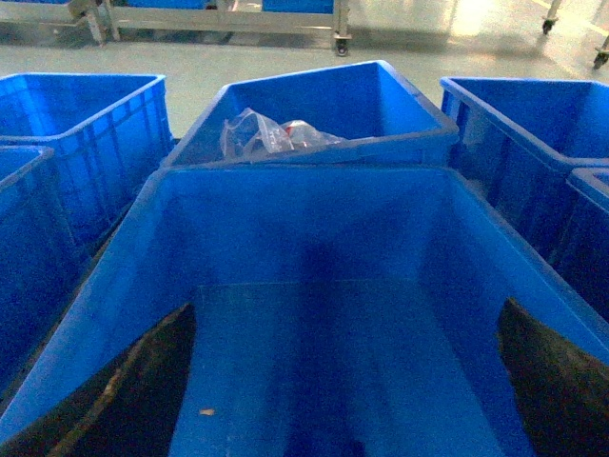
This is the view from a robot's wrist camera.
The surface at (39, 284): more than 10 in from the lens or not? yes
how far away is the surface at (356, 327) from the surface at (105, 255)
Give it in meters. About 0.271 m.
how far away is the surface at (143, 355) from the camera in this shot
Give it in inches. Roughly 3.1 in from the viewpoint.
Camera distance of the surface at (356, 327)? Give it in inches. Somewhere near 17.3 in.
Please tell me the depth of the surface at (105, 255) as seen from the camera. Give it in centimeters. I'd estimate 28.1 cm.
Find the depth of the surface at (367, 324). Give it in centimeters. Maybe 44.3 cm.
